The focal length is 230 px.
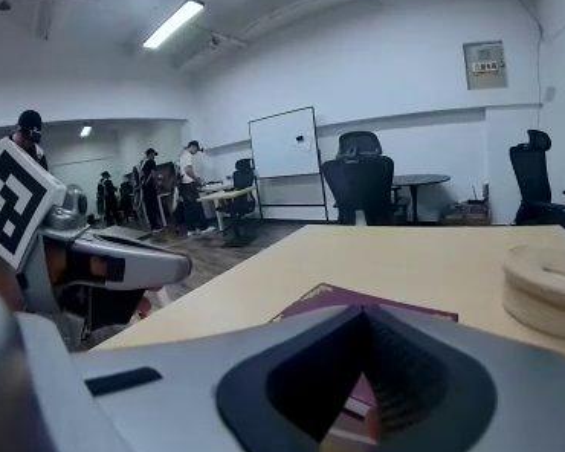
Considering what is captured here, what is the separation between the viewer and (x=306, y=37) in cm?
261.7

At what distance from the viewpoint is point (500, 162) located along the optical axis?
65.37 inches

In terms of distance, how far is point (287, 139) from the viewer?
10.205ft

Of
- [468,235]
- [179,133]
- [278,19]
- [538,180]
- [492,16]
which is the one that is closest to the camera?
[468,235]

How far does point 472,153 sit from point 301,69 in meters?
2.542

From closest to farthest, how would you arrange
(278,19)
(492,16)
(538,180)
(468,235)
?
(468,235), (538,180), (492,16), (278,19)

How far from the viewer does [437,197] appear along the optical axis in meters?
2.285

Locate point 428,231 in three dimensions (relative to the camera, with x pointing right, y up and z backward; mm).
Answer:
(492, -30, -683)

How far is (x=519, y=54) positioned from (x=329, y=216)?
315.0 cm

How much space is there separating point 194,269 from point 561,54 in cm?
435.9

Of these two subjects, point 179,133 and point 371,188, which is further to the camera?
point 179,133

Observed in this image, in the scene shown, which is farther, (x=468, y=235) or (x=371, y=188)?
(x=371, y=188)

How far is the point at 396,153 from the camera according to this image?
8.073ft

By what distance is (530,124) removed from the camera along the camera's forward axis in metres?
1.302

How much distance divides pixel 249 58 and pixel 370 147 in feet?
10.312

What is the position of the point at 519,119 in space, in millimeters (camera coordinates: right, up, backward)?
(2384, 1086, -1368)

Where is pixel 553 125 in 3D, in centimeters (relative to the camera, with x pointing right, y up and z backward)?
(254.2, 93.6, -106.1)

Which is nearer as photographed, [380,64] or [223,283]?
[223,283]

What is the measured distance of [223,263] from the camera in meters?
2.794

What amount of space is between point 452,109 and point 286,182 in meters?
2.536

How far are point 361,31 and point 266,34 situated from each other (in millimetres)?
1608

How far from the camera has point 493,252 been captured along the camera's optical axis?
43.3 centimetres

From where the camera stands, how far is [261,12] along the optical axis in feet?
8.318
